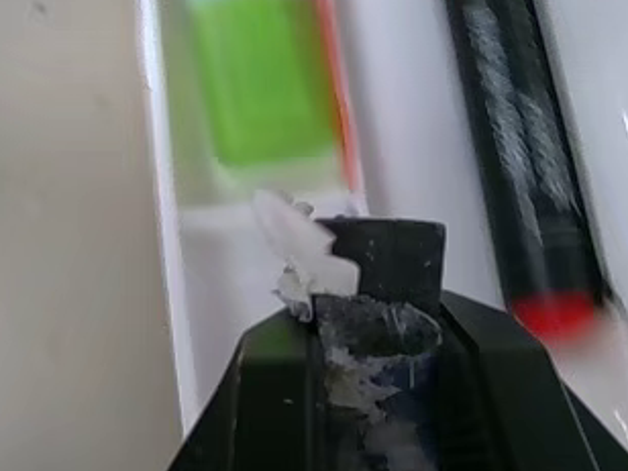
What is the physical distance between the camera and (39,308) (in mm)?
163

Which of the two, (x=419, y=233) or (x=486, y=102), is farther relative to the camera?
(x=486, y=102)

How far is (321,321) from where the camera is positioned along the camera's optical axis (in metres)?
0.09

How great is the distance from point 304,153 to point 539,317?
2.36 inches

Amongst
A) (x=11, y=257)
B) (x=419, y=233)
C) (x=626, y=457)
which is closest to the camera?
(x=626, y=457)

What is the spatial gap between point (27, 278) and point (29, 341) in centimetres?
1.3

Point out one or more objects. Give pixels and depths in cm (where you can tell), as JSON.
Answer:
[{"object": "tray", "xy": [166, 151]}, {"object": "red marker", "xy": [500, 70], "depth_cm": 17.2}, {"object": "green marker", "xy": [235, 11], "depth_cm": 18.5}]

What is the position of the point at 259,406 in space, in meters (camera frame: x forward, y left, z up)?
(0.072, 0.005, -0.015)

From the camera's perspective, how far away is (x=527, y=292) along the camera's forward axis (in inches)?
6.39

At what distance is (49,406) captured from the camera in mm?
157

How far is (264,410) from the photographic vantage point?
0.236ft

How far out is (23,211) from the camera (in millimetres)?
169

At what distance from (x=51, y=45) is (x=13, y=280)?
0.181 ft

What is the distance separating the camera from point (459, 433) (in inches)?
3.05

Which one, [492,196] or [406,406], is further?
[492,196]

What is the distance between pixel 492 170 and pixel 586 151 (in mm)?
19

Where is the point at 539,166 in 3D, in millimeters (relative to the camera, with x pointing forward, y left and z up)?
(166, -46, 14)

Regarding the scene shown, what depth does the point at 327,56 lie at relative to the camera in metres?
0.18
